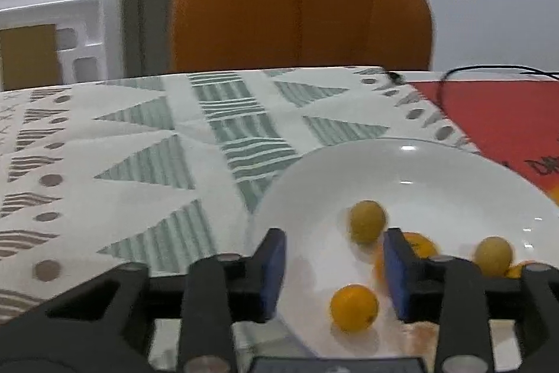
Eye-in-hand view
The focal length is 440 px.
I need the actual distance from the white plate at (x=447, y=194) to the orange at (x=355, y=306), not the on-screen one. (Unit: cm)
13.4 cm
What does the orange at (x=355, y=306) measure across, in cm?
2.4 cm
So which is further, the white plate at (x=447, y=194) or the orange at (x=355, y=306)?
the white plate
